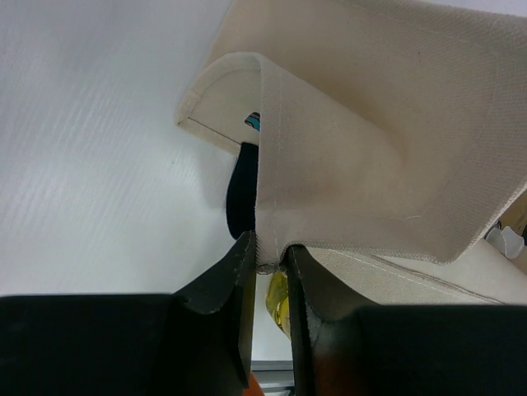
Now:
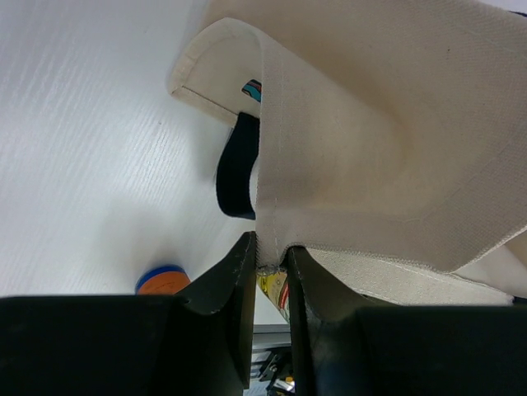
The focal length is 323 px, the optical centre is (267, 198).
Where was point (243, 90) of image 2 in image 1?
[245, 121]
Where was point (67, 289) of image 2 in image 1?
hidden
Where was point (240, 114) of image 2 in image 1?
[243, 143]
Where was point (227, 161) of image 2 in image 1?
[235, 187]
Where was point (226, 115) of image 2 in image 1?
[229, 144]
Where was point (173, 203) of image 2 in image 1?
[187, 231]
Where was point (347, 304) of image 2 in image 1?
on the gripper
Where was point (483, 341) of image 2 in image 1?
on the gripper
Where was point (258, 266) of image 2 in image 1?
on the gripper
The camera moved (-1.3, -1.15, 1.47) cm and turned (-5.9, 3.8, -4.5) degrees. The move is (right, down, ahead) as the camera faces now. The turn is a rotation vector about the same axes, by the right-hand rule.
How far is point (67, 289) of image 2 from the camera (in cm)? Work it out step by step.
In image 1: hidden, so can't triangulate
Depth by eye ≈ 28.8 cm
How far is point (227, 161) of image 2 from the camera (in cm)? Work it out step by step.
In image 1: (235, 187)
Lens distortion: small
Without the rotation = (235, 187) rotated by (5.9, -3.8, 4.5) degrees = (215, 150)
Parallax in x = 215 - 227 = -12 px
Pixels from centre = 215 - 267 = -52 px
Depth = (focal length × move right - pixels from centre × move ahead) / parallax = (323 × (-1.3) - (-52) × 1.47) / (-12) = (-419.9 - (-76.44)) / (-12) = -343.46 / (-12) = 28.6 cm
